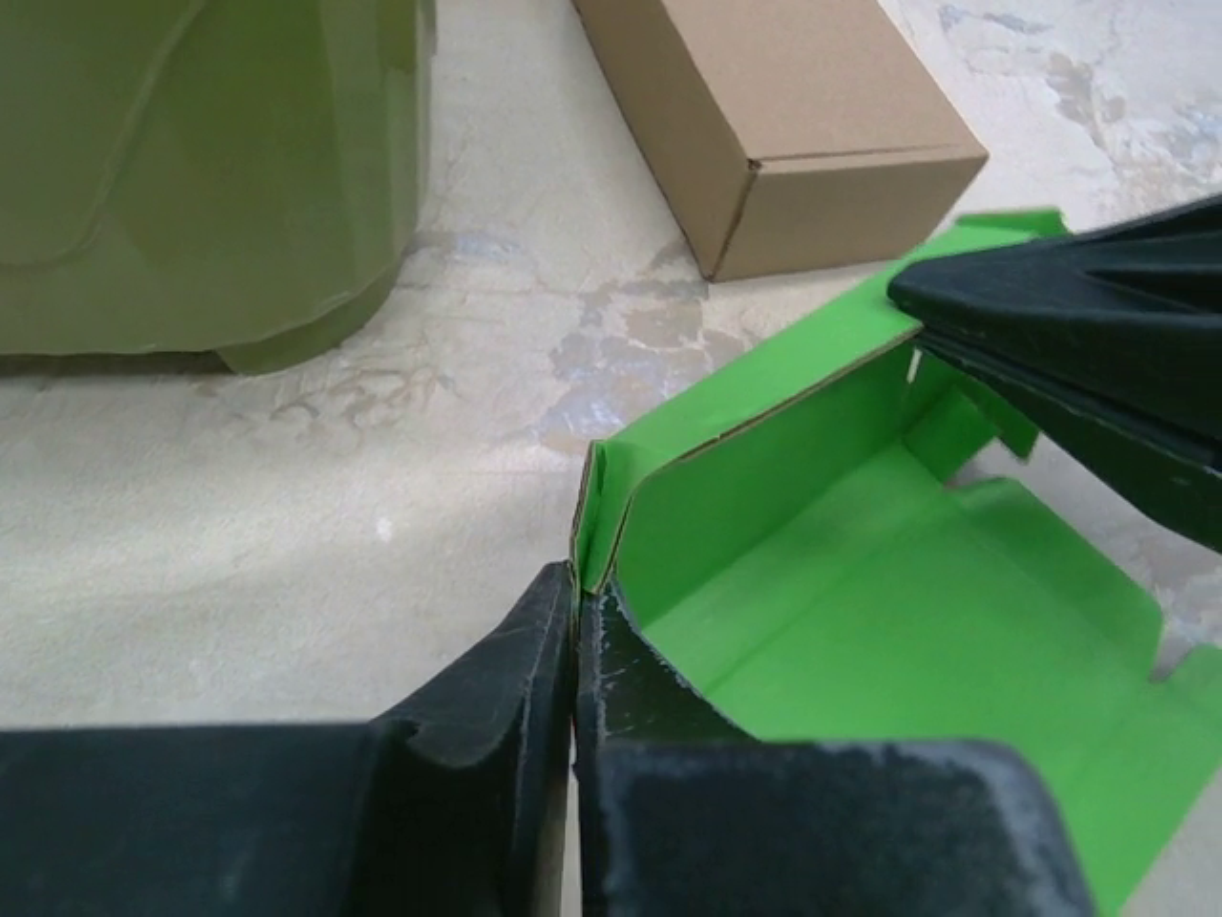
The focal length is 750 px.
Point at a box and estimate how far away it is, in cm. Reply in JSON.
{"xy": [804, 148], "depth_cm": 23.4}
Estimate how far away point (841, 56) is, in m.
0.26
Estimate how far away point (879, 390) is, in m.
0.22
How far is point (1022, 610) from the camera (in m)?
0.23
